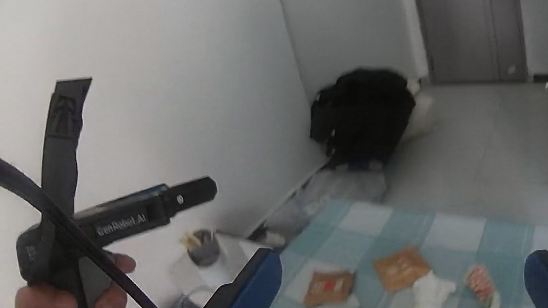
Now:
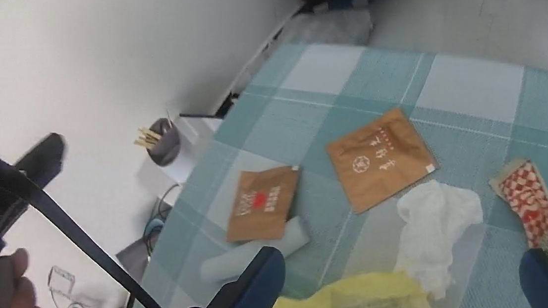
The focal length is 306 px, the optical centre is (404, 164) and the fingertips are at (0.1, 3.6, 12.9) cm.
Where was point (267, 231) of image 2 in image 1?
[335, 300]
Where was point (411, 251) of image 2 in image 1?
[419, 306]
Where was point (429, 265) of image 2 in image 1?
out of view
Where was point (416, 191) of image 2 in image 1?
[422, 279]
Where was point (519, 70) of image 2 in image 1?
[483, 221]
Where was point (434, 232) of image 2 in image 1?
[431, 297]
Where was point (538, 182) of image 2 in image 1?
[485, 274]
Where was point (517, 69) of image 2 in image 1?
[482, 220]
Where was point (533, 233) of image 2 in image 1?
[482, 299]
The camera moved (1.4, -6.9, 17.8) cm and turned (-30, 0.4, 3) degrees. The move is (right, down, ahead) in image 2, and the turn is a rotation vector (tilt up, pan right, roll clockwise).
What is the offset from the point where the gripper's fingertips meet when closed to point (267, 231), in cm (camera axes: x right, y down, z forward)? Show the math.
In image 1: (335, 300)
Lens distortion: too large to triangulate
Estimated depth ~ 19.5 cm
Right of the camera ~ -9.6 cm
Down from the camera ~ 4.6 cm
Offset = (right, down, depth) - fingertips = (-9.6, 4.6, 19.5) - (0.1, 3.6, 12.9) = (-9.7, 1.0, 6.6) cm
Between the fingers? no
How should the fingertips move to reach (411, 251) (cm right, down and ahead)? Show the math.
In image 1: (419, 306)
Lens distortion: too large to triangulate
Estimated depth ~ 16.5 cm
Right of the camera = (x - centre x) * depth / focal length = (411 - 404) * 16.5 / 306 = 0.4 cm
Down from the camera = (y - centre y) * depth / focal length = (251 - 164) * 16.5 / 306 = 4.7 cm
Offset = (right, down, depth) - fingertips = (0.4, 4.7, 16.5) - (0.1, 3.6, 12.9) = (0.3, 1.1, 3.6) cm
Between the fingers? no
